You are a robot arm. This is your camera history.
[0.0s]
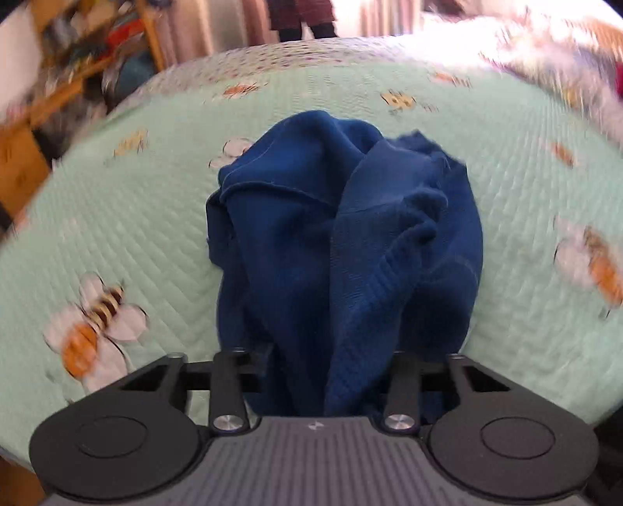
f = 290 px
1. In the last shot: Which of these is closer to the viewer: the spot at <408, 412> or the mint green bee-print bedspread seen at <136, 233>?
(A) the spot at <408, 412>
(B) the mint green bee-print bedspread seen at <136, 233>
A
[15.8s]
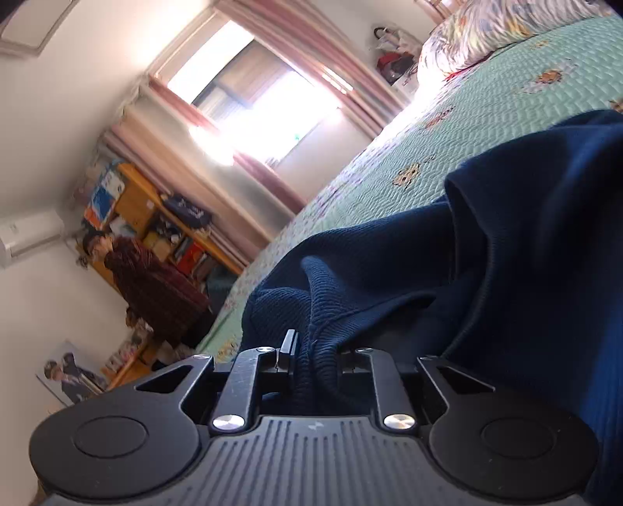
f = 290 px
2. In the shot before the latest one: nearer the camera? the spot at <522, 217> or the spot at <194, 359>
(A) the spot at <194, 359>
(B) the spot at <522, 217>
A
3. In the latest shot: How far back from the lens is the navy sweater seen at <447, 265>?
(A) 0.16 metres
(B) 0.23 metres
A
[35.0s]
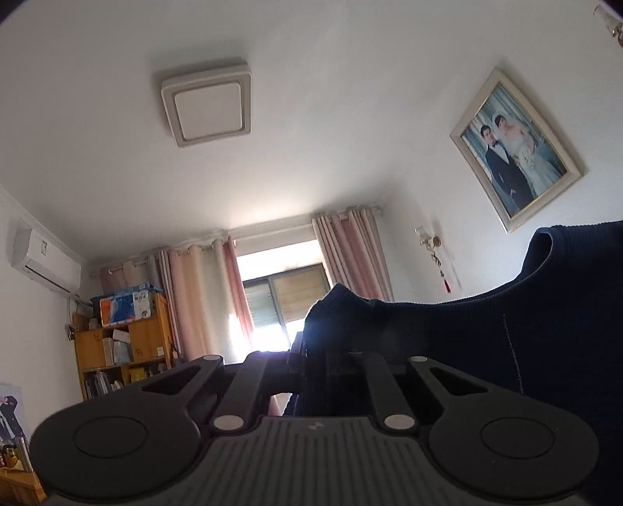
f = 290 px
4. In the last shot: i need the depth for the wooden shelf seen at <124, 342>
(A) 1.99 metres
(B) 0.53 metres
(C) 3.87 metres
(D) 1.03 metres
A
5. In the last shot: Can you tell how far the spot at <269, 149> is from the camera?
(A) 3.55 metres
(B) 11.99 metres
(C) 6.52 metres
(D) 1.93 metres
D
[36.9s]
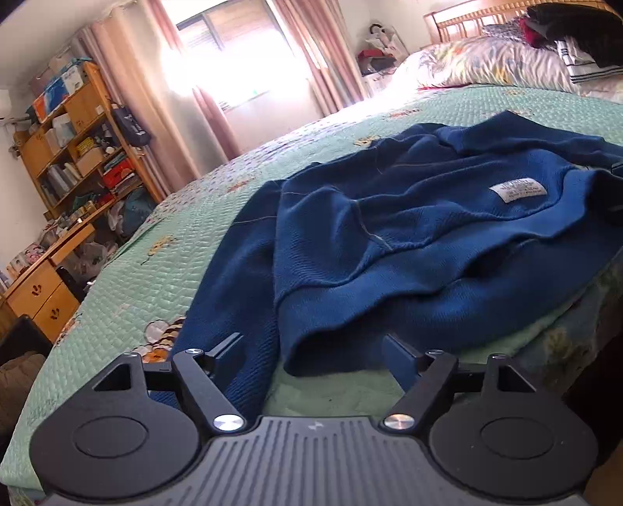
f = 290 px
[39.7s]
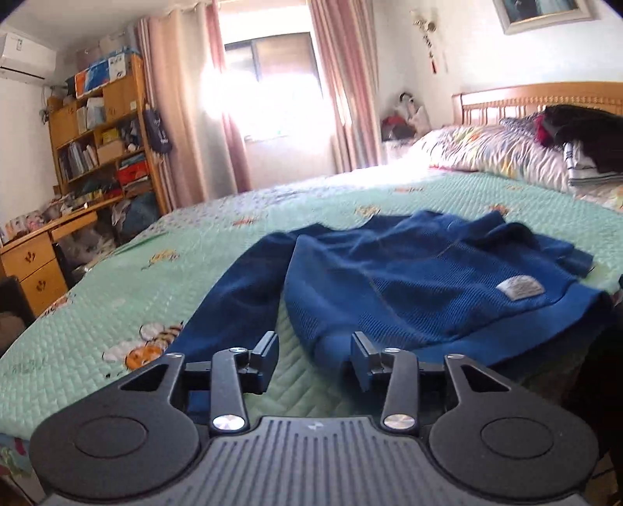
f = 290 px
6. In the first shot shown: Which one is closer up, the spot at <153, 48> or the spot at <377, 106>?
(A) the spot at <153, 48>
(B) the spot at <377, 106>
B
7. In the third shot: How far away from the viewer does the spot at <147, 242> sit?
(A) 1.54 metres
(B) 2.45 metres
B
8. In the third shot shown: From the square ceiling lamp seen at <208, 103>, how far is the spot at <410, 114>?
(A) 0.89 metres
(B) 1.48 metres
B
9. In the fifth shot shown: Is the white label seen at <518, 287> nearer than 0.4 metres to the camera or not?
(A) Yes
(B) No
A
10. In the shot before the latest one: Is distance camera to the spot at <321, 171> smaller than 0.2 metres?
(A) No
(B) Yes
A
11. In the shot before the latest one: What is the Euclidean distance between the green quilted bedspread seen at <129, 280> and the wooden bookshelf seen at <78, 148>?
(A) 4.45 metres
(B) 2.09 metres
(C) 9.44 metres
B
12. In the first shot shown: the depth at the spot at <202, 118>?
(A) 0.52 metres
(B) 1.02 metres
A
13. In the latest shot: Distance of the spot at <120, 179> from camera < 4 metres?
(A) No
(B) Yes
B
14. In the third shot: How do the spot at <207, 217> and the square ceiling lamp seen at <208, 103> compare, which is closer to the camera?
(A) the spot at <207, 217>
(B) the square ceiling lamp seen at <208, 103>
B
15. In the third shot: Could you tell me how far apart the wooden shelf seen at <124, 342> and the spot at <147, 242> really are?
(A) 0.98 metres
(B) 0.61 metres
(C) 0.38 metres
A
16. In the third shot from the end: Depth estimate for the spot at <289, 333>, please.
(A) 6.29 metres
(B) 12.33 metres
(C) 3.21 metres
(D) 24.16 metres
C
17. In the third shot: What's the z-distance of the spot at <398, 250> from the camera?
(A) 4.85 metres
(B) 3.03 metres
B
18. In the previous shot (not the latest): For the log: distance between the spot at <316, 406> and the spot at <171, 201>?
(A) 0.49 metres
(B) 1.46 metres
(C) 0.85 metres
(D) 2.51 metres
B
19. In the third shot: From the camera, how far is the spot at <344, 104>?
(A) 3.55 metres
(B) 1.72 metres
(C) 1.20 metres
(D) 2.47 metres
B
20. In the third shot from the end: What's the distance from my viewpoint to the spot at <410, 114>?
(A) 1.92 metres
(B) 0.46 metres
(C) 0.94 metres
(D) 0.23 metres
A
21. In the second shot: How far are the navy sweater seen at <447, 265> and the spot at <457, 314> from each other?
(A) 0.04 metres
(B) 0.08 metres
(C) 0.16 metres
A
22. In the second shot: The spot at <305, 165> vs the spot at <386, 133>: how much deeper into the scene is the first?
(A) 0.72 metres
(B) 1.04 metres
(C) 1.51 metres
B
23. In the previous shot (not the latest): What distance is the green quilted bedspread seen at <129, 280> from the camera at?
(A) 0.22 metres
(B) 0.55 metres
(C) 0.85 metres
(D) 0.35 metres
B
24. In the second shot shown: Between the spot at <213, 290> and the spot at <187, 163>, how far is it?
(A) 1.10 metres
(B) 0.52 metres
A
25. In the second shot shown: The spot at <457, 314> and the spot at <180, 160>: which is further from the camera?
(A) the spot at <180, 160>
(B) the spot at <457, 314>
A
